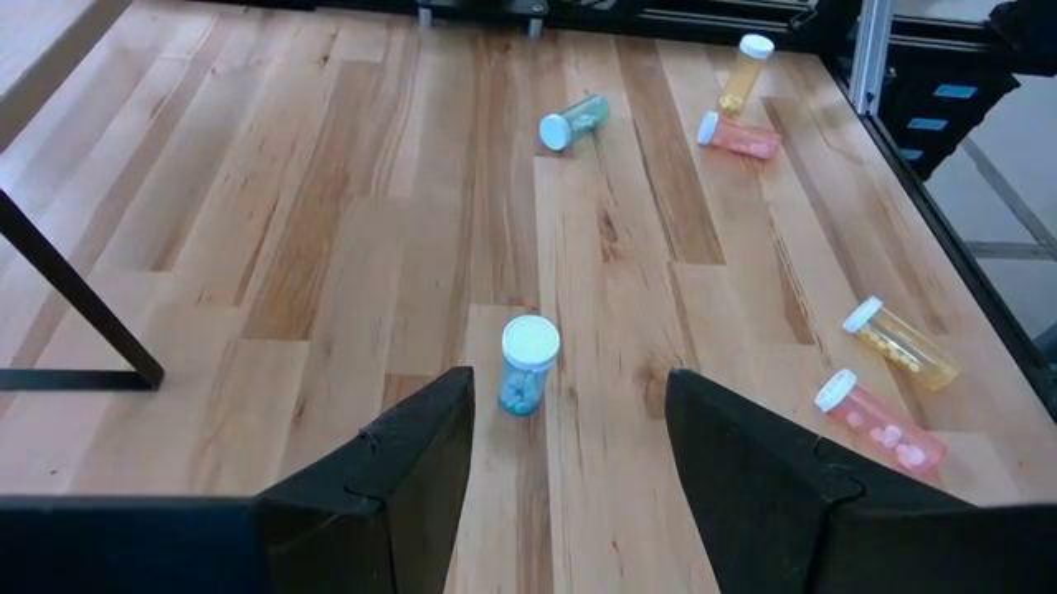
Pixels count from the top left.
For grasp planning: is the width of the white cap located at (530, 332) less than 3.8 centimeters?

yes

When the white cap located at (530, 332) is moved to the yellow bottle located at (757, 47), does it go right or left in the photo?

right

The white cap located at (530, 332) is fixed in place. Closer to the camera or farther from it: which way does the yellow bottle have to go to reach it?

closer

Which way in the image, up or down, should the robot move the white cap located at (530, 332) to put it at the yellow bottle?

up

